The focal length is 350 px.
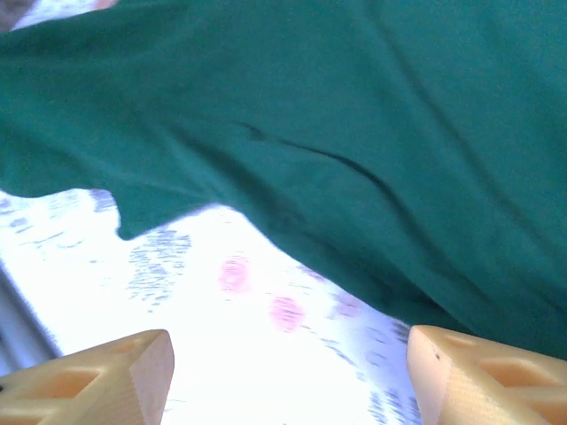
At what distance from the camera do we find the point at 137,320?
230mm

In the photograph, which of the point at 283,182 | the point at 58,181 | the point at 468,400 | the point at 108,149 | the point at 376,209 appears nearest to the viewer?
the point at 468,400

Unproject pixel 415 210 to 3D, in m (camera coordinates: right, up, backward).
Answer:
(0.069, 0.001, -0.184)

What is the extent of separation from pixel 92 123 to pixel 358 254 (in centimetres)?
23.3

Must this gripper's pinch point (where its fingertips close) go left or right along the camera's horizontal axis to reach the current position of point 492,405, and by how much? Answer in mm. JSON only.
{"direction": "right", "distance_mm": 34}

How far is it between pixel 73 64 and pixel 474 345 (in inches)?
14.44

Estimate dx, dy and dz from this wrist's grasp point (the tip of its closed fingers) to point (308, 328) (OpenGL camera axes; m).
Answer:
(0.011, -0.028, -0.096)

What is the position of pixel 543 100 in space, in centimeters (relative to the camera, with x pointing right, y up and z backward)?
(13.5, 5.9, -17.9)

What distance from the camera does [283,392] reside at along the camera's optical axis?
0.18 meters

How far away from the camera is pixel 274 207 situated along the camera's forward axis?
0.707 feet

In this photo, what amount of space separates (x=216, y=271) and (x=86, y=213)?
0.463ft

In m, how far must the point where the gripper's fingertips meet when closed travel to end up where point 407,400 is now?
0.10

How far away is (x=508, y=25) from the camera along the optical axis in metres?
0.20

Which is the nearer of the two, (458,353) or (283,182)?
(458,353)

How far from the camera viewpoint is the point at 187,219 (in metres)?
0.25

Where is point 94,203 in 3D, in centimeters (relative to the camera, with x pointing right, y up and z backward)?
(-16.0, 0.7, -28.6)

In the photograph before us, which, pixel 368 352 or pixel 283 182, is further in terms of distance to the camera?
pixel 283 182

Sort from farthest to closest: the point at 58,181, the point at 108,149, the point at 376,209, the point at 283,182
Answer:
the point at 58,181
the point at 108,149
the point at 283,182
the point at 376,209

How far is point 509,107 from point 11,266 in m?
0.39

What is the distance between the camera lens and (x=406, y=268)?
17.8cm

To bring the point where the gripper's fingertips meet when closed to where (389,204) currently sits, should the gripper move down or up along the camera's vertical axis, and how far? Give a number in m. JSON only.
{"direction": "up", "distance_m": 0.040}

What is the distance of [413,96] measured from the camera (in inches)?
8.12

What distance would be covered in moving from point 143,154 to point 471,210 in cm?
22.5

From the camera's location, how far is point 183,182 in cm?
24.7

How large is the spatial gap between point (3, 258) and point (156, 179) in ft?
0.57

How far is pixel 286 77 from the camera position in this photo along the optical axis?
25.0 cm
